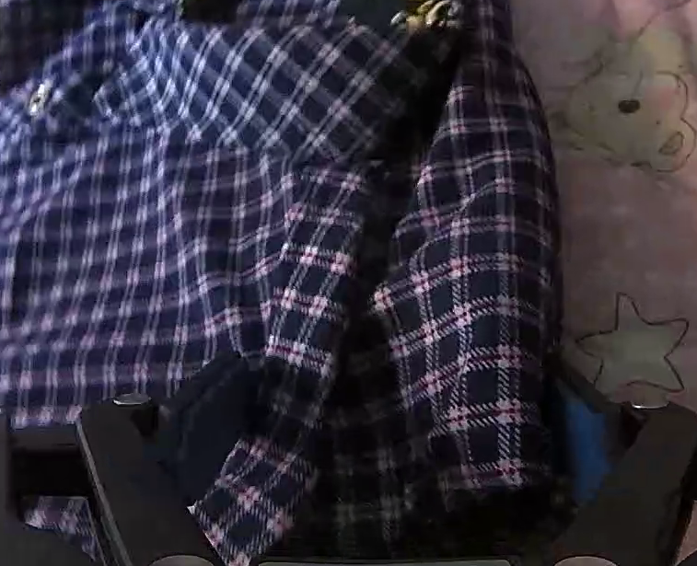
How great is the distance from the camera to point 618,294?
18.3 cm

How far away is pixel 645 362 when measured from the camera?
0.17 m

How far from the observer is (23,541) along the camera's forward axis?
6.3 cm

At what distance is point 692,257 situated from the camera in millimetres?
177

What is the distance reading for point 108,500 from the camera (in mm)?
74

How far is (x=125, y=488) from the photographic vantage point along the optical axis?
77mm

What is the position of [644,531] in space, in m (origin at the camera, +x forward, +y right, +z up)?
(0.065, 0.031, -0.027)

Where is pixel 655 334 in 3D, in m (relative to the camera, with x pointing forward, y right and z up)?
(0.174, 0.083, -0.014)

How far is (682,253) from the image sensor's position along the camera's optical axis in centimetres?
17.8

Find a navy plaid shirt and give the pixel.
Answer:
[194,192]

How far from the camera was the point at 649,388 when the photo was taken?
169mm
